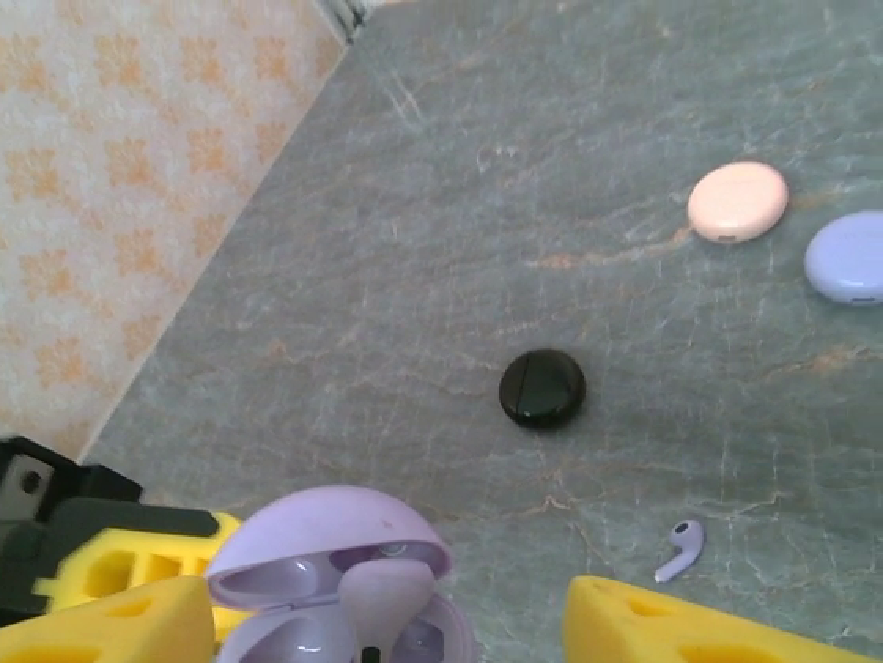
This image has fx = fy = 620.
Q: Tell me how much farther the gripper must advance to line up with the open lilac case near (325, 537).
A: 18 millimetres
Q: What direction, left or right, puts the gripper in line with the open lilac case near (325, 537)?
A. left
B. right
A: A
